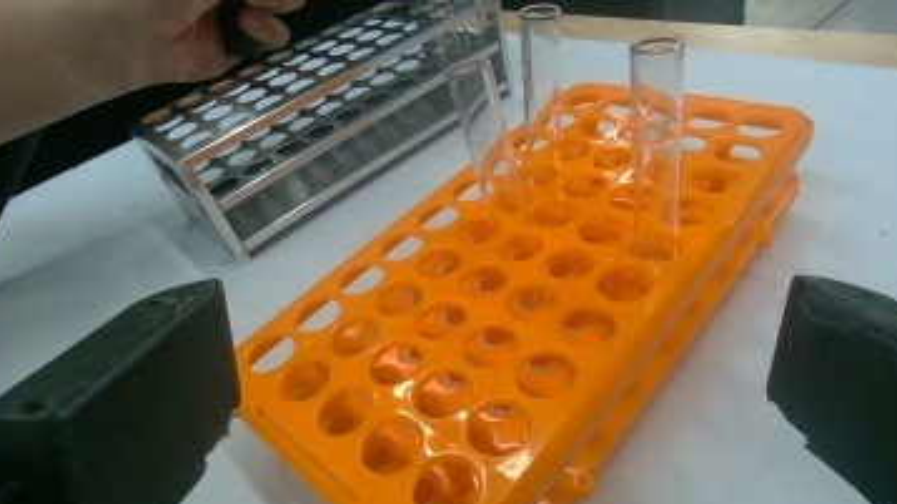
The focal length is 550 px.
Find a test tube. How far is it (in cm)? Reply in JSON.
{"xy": [657, 56], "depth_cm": 15.3}
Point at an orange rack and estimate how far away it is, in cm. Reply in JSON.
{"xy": [457, 369], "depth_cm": 17.3}
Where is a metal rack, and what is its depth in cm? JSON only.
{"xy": [291, 129], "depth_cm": 34.3}
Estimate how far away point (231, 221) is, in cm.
31.9
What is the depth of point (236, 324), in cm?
29.3
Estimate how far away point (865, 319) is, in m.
0.070
